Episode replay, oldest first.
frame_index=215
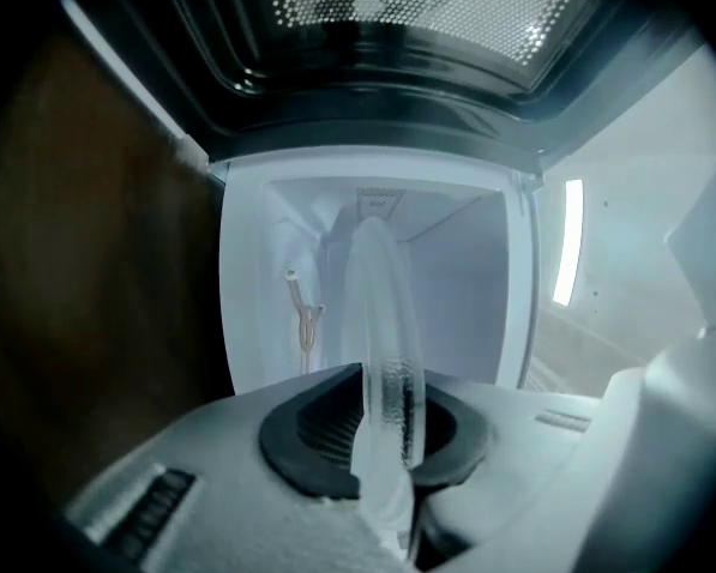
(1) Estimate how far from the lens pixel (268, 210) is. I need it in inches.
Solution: 5 inches
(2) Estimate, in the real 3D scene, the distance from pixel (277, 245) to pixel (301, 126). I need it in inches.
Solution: 4 inches
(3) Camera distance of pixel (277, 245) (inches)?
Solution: 6 inches
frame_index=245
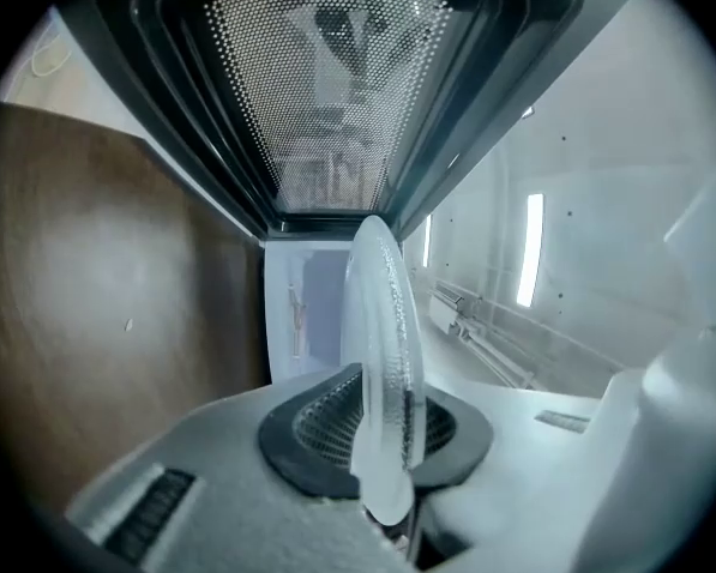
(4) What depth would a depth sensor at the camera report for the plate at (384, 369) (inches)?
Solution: 4 inches
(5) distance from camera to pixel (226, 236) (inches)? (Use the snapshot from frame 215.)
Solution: 4 inches
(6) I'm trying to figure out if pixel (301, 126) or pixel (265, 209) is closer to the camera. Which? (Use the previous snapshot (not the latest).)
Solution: pixel (301, 126)
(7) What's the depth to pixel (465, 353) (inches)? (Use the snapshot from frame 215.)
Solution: 6 inches
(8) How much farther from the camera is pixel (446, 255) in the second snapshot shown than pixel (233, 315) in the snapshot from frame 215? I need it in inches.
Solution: 149 inches
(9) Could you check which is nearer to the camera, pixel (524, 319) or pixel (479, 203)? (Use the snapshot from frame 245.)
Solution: pixel (524, 319)
